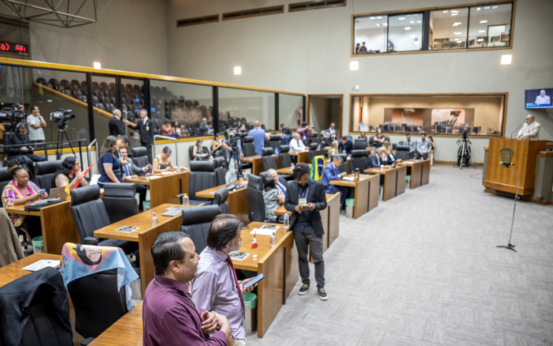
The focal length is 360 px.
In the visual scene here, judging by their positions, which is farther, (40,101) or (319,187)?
(40,101)

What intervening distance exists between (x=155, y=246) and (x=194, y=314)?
0.37 metres

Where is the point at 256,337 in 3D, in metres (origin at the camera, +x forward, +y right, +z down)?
(3.37, -0.19, 1.55)

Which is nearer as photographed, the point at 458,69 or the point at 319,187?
the point at 319,187

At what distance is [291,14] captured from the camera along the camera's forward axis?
16.3 meters

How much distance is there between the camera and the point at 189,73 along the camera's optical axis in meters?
18.7

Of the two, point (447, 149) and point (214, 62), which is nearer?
point (447, 149)

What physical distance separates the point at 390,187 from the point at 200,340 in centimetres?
793

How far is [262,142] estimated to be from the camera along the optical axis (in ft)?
36.6

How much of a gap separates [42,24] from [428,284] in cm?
1477

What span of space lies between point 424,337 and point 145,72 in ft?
57.1

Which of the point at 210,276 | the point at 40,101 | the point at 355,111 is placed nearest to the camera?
the point at 210,276

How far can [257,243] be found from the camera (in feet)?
12.4

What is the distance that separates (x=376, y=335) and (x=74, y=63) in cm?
1508

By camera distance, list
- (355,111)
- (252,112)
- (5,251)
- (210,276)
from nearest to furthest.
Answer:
(210,276) → (5,251) → (252,112) → (355,111)

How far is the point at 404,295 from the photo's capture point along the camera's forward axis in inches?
164

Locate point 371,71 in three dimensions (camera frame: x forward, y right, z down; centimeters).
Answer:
(1518, 405, -432)

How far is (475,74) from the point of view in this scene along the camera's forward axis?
13.7 meters

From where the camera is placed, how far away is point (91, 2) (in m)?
14.3

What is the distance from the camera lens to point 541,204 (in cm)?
821

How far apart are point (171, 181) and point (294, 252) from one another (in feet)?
11.7

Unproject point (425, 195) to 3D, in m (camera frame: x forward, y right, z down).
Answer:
(9.26, 3.86, 0.58)

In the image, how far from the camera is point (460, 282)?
4.49 metres
